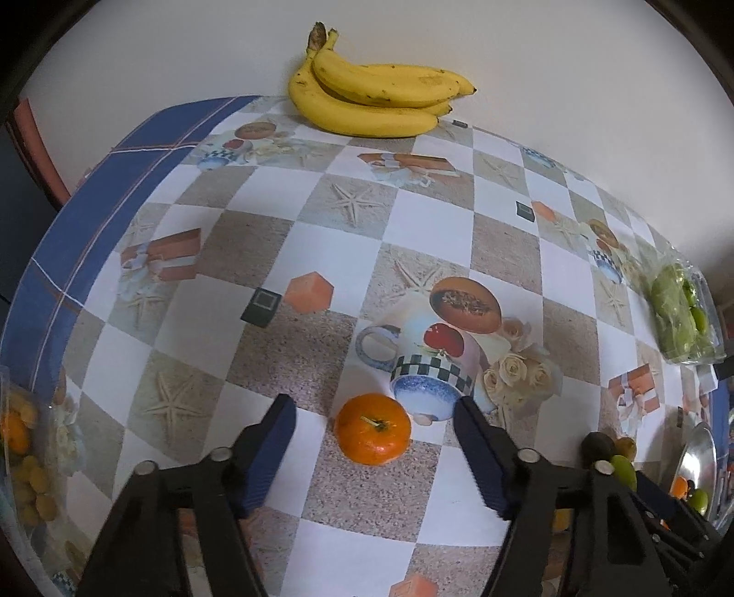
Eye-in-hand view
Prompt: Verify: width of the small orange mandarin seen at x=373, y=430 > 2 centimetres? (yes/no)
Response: Yes.

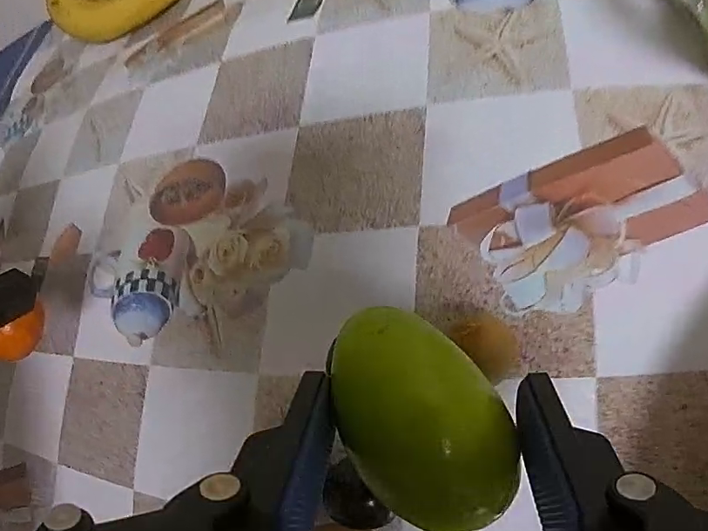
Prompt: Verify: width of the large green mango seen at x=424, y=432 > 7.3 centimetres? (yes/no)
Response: No.

